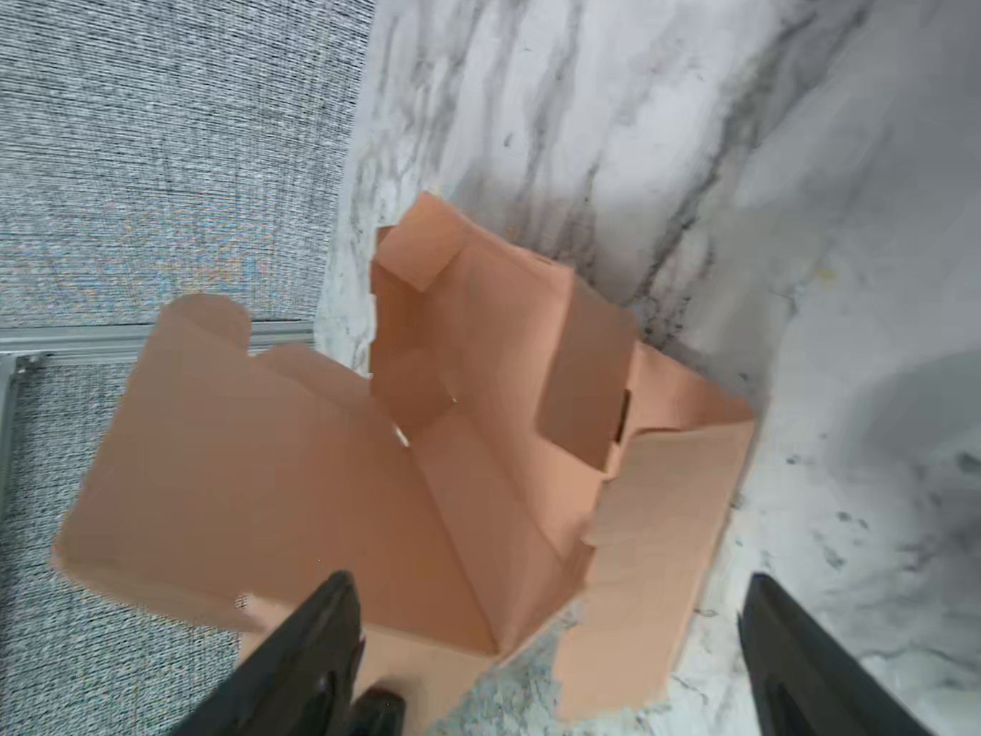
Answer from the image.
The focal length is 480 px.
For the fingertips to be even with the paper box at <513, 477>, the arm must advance 5 inches.
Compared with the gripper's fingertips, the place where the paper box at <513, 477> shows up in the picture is higher.
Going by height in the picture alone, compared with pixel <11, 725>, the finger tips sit higher.
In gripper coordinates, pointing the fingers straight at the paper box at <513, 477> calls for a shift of 1 inch left and 3 inches down.
